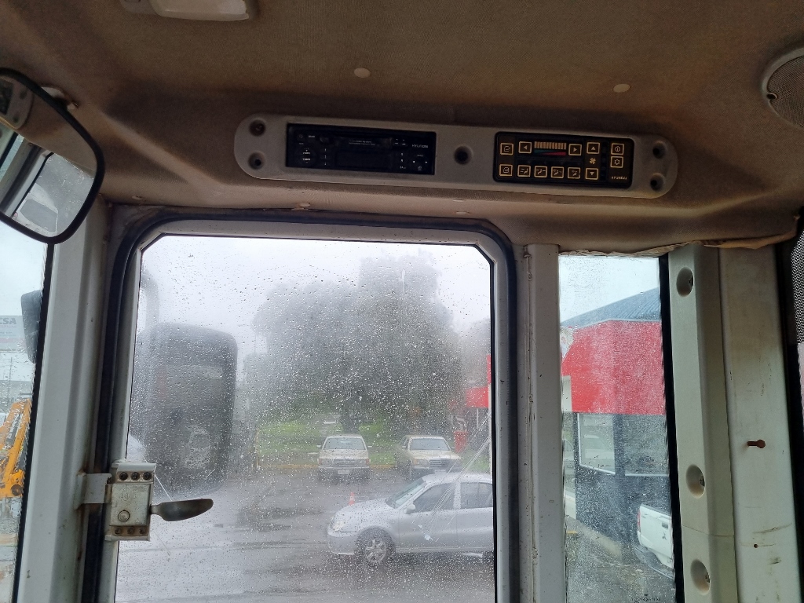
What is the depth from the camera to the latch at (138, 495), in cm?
73.6
